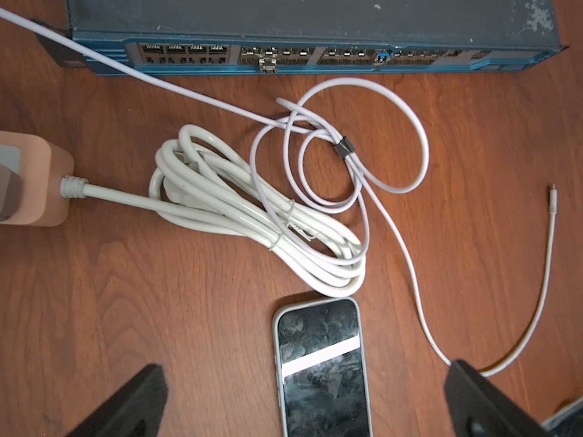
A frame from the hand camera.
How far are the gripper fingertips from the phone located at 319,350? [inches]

~6 inches

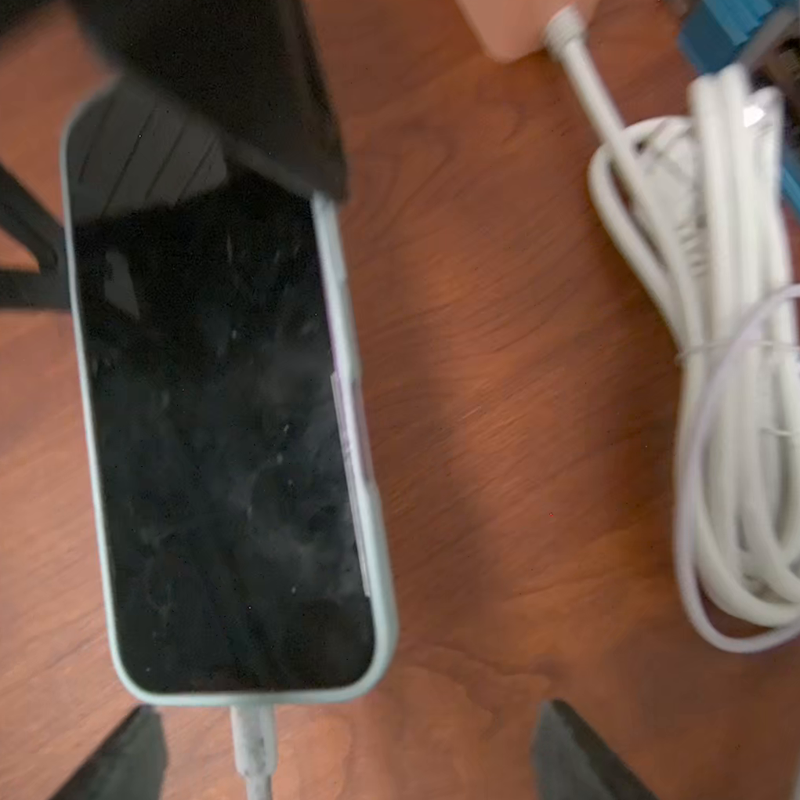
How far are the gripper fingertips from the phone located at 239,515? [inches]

~2 inches

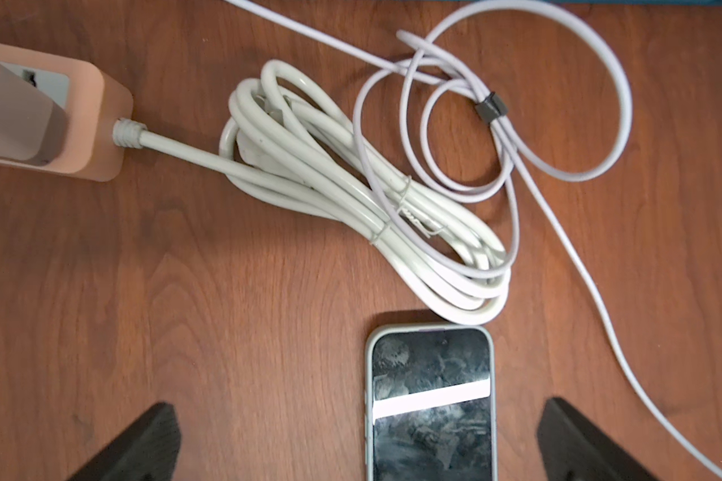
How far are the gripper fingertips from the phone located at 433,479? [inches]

~6 inches

